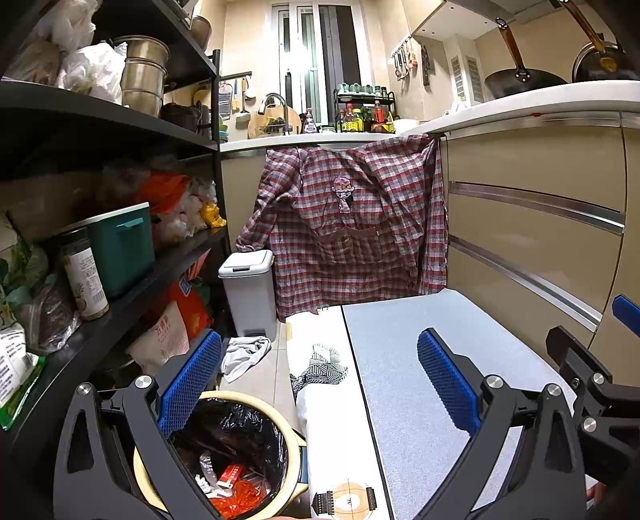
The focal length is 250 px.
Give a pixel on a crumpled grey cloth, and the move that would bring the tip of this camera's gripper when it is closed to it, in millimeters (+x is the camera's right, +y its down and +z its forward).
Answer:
(243, 356), offset (-292, 332, 727)

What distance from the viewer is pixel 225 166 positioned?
3.151 ft

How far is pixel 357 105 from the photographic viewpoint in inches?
53.18

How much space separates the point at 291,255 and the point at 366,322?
613 millimetres

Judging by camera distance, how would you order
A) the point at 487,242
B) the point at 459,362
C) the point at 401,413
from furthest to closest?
the point at 487,242
the point at 401,413
the point at 459,362

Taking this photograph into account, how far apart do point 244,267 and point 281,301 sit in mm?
288

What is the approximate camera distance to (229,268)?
85.3 centimetres

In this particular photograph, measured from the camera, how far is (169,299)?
0.620 meters

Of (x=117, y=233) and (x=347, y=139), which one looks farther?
(x=347, y=139)

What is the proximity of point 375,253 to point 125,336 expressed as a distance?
91.4cm

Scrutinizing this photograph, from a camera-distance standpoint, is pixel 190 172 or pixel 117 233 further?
pixel 190 172

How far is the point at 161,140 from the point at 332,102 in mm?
1322

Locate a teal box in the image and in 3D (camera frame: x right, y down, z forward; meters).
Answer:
[120,248], at (-0.387, -0.022, 0.359)

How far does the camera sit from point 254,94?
4.382 ft

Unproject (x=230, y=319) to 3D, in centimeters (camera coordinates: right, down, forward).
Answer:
(-38.9, 25.5, 99.0)

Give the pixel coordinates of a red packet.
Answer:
[231,472]

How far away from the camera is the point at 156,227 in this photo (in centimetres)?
64.9

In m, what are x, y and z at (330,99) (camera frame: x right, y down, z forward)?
(0.070, -1.124, 1.464)

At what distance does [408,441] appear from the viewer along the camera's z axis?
0.823 feet

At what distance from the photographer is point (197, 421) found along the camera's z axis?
33.4 centimetres

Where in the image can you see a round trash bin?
(294,452)

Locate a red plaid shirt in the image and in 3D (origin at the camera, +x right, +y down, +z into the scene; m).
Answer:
(351, 225), at (0.127, -0.146, 1.008)

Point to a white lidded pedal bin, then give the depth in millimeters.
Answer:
(247, 295), 896 millimeters
